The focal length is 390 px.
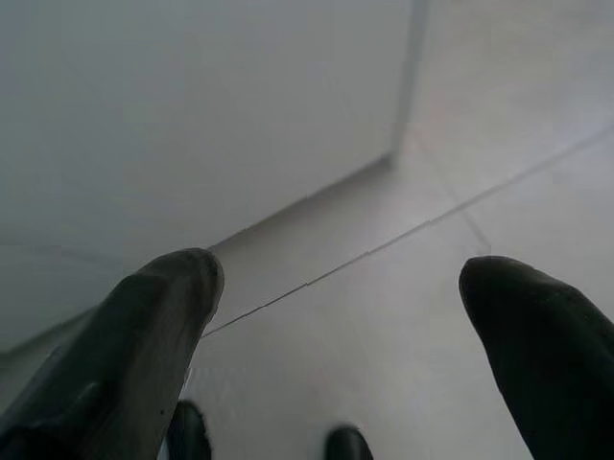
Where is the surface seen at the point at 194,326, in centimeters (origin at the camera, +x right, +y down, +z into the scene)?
(-2.5, 2.3, 8.7)

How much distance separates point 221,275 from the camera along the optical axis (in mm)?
108

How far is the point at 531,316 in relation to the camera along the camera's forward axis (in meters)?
0.074

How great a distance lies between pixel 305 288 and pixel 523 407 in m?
0.622

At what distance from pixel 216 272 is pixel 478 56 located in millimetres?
932

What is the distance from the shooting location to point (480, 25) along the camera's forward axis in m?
0.862

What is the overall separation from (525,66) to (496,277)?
94.4 centimetres

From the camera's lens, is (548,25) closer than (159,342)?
No

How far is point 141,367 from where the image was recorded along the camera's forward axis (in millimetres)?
62

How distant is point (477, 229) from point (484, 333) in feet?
2.167

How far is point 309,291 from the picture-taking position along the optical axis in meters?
0.692

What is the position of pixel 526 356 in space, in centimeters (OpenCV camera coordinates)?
(4.4, 2.7, 7.8)

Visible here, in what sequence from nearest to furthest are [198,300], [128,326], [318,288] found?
[128,326] < [198,300] < [318,288]

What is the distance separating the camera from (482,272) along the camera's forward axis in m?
0.093

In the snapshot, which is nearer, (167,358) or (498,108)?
(167,358)

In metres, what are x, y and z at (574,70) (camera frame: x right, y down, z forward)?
(0.577, -0.336, 0.839)

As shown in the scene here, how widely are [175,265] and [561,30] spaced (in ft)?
3.479

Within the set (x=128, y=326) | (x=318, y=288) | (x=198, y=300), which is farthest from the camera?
(x=318, y=288)

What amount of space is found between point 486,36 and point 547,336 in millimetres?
968

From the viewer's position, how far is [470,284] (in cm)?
9.9

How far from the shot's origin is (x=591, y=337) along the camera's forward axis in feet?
0.209

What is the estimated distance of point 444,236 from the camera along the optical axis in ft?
2.287

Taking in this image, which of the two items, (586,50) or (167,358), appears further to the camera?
(586,50)
